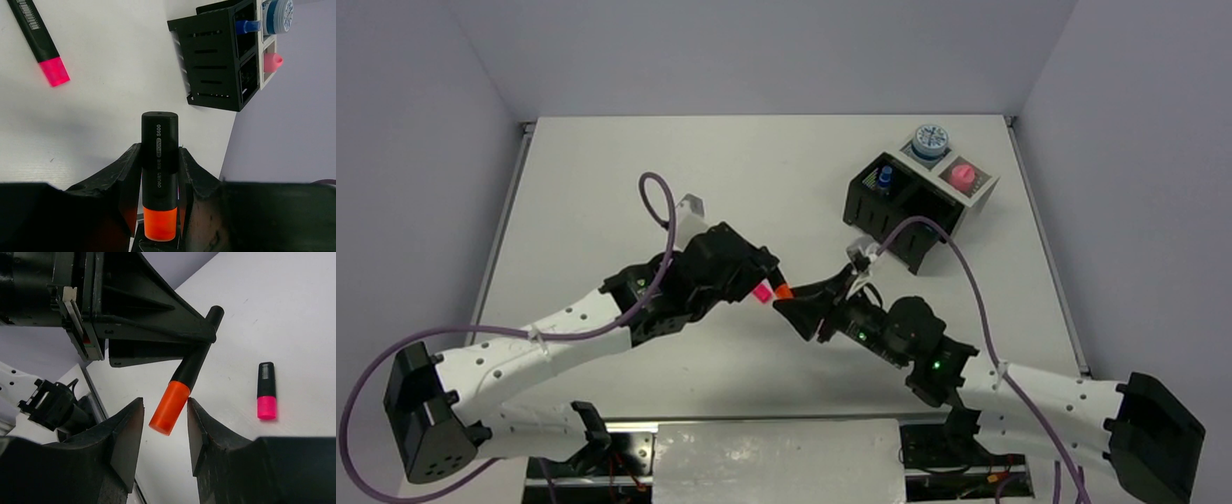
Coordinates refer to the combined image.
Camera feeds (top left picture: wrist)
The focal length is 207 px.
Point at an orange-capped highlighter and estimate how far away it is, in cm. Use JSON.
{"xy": [160, 142], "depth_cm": 13.3}
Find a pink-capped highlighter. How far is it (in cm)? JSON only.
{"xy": [39, 39], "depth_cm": 23.9}
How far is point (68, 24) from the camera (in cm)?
27.0
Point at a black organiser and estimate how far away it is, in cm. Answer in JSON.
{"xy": [210, 63], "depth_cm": 38.7}
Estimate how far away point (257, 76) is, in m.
0.440
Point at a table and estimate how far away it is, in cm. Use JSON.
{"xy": [115, 94], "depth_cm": 34.3}
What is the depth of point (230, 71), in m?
0.370
